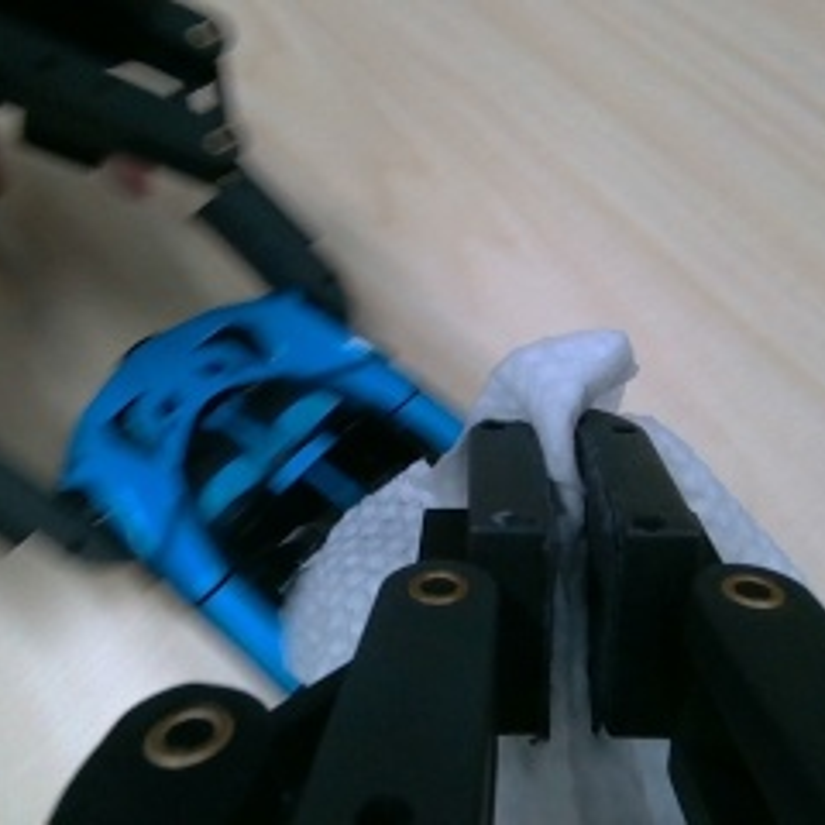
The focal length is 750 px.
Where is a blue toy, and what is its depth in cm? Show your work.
Location: (252, 421)
Edge pixels: (165, 575), (362, 341)
Size in pixels = sqrt((362 - 165)^2 + (575 - 341)^2) = 306 px
Real size: about 6.1 cm
Distance = focal length * real size / size in pixels = 750 * 6.1 / 306 = 15.0 cm
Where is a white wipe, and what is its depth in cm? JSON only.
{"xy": [582, 778], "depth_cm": 8.5}
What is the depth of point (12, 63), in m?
0.135
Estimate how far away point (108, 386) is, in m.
0.164
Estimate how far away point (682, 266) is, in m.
0.203
